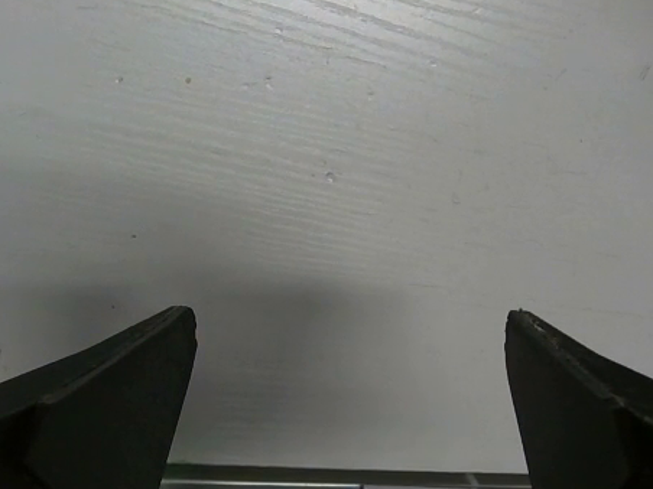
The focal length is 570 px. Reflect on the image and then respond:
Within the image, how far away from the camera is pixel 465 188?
23.4 cm

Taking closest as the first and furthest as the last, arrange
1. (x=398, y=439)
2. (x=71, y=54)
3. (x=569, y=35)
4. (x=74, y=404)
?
(x=74, y=404)
(x=71, y=54)
(x=569, y=35)
(x=398, y=439)

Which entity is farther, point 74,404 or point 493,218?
point 493,218

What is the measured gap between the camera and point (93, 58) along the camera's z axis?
0.20 m

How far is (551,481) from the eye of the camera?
0.350ft

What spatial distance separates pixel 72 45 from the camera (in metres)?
0.20

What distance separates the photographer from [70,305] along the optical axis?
0.721ft

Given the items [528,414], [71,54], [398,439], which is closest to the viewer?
[528,414]

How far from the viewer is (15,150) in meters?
0.20

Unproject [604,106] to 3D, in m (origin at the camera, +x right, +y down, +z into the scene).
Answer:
(0.119, -0.059, 0.235)

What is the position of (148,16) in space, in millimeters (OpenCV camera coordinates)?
(-60, -77, 197)

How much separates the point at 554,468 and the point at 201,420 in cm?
17.1

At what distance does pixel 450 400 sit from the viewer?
26.3 cm

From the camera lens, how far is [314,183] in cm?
22.3

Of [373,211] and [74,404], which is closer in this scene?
[74,404]

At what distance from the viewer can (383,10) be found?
0.686 feet

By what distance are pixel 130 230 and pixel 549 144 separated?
0.565 feet

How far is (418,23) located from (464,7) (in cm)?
1.9

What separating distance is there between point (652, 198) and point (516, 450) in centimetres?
14.0

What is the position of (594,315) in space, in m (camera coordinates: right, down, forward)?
(0.130, 0.034, 0.264)

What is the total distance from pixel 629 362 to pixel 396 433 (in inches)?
4.94

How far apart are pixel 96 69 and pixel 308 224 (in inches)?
3.62
